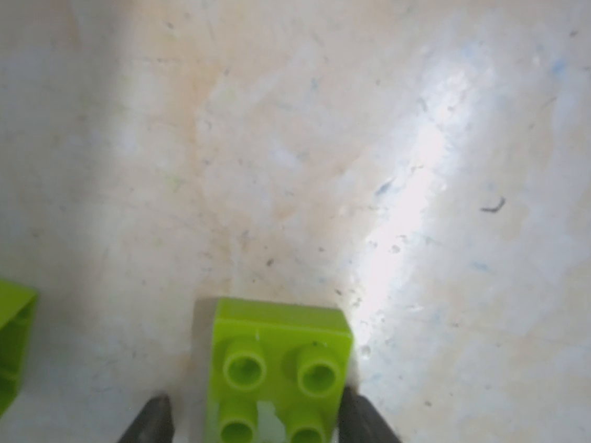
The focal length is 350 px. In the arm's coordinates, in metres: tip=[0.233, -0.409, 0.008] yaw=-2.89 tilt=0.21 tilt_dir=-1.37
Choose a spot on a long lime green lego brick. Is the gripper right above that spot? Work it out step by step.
Long lime green lego brick: pixel (281, 347)
Where the gripper would land: (247, 407)
Gap right in the picture ≈ 0.008 m
Gap up in the picture ≈ 0.026 m
Picture right, in the arm's axes = (cos(yaw), sin(yaw)) = (cos(-2.89), sin(-2.89)) = (-0.969, -0.249)
Picture up, in the arm's axes = (-sin(yaw), cos(yaw)) = (0.249, -0.969)
Move = gap right · picture right + gap up · picture up = 0.008 · (-0.969, -0.249) + 0.026 · (0.249, -0.969) = (-0.001, -0.027) m
Target = tip + move = (0.233, -0.409) + (-0.001, -0.027) = (0.232, -0.436) m
Length of the move = √((-0.001)² + (-0.027)²) = 0.027 m
Lined up (within 0.02 m)? 0.027 ≥ 0.02, so no
